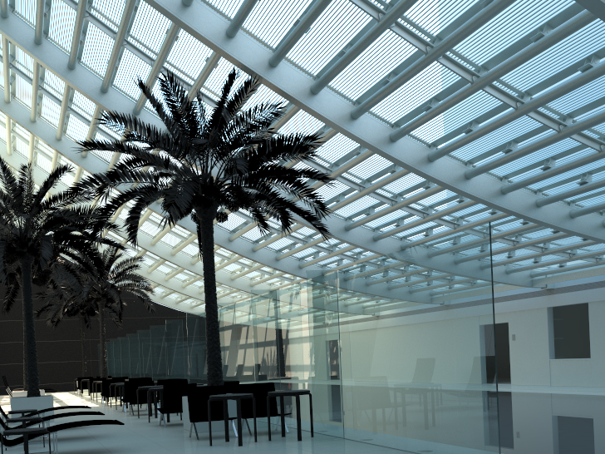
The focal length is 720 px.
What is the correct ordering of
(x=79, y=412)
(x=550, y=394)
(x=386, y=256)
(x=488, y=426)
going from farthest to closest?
(x=550, y=394) → (x=79, y=412) → (x=386, y=256) → (x=488, y=426)

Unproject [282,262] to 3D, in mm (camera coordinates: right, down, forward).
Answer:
(-760, 1321, 27254)

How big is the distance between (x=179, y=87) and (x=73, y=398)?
69.8ft

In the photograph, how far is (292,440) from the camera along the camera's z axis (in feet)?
36.3

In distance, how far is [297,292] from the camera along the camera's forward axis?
42.5 feet

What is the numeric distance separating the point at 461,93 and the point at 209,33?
191 inches

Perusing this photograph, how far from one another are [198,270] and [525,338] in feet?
47.3

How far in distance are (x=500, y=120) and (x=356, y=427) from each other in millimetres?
6313

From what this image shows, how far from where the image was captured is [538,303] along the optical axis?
24626mm

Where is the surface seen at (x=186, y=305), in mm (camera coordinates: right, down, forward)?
(-7081, 4747, 44026)

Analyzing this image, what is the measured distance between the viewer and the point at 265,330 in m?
13.8

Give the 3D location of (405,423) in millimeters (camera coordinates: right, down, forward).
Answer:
(1366, 2555, 9260)

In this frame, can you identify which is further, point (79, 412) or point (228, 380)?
point (228, 380)

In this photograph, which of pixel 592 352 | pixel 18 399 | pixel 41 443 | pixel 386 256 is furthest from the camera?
pixel 592 352

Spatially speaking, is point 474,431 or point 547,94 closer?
point 474,431

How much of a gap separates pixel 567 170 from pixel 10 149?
2247 cm

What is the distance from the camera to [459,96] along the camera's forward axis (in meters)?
13.3

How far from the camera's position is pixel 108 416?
18237mm

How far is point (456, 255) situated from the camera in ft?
27.6

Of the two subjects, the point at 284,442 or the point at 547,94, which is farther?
the point at 547,94

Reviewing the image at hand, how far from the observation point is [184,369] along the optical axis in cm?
2150

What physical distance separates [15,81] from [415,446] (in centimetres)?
1952

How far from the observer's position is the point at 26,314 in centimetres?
1812
